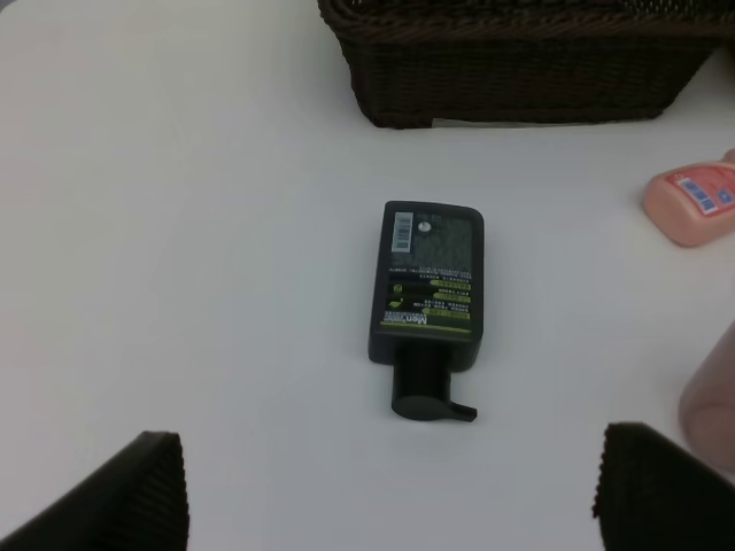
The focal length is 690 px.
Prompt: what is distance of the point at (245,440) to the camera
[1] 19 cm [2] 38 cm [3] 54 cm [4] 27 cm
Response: [2]

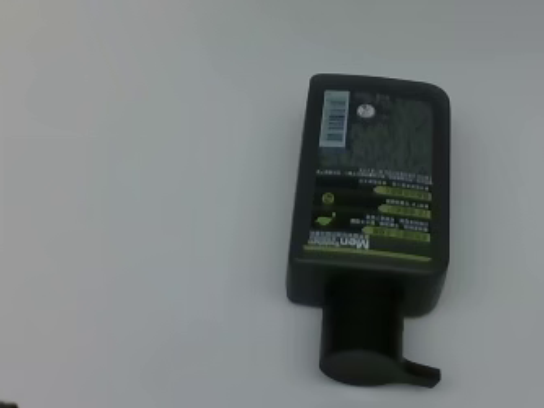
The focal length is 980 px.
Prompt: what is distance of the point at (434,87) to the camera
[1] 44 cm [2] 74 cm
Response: [1]

